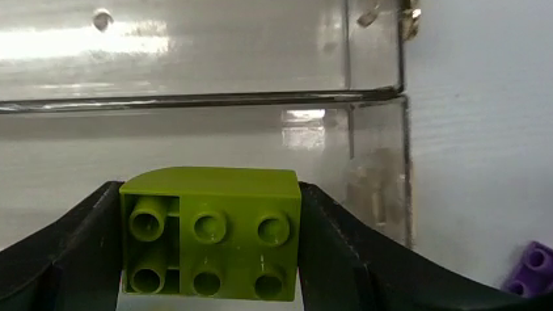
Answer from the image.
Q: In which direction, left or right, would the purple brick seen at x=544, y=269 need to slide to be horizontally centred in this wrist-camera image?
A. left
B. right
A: A
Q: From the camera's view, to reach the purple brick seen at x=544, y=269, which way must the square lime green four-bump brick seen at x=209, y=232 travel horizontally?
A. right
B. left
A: A
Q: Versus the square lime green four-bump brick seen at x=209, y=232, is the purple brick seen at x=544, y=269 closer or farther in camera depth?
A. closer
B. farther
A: B
